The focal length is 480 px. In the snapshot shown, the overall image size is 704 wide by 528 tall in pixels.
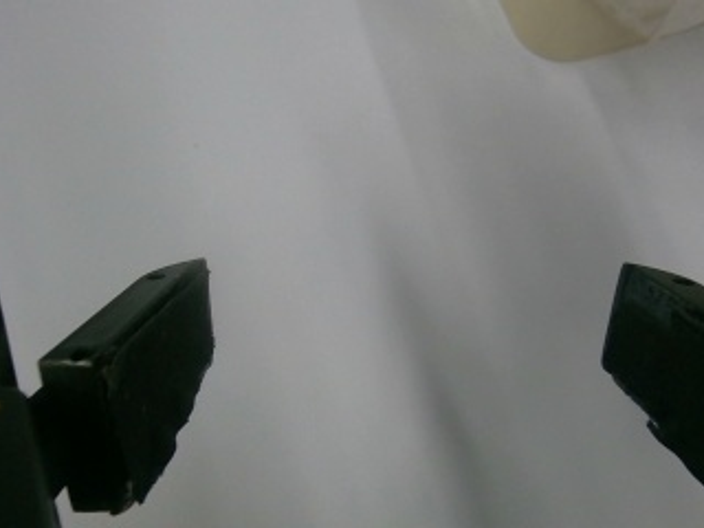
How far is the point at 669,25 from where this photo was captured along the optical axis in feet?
0.709

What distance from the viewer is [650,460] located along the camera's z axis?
0.640ft

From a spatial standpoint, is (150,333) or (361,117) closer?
(150,333)

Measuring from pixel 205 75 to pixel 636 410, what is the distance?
24.7cm

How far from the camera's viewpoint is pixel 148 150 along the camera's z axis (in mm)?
229

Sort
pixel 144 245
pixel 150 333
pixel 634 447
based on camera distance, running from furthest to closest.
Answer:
pixel 144 245 → pixel 634 447 → pixel 150 333

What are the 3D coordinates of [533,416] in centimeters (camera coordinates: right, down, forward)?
(7.7, 6.5, 20.1)

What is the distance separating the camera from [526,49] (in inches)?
8.82

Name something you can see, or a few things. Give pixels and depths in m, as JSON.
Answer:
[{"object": "bin", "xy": [599, 23], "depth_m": 0.210}]

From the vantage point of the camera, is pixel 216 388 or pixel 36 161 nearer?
pixel 216 388

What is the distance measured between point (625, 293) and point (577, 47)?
0.175m

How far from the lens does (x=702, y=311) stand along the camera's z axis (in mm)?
71

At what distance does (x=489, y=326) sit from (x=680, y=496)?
102 millimetres

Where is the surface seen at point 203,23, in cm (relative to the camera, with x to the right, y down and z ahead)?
(-7.3, -11.9, 23.7)

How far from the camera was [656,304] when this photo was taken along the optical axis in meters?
0.080

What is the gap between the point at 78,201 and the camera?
228mm

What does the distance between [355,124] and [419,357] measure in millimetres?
111

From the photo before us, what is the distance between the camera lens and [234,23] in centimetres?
23.6
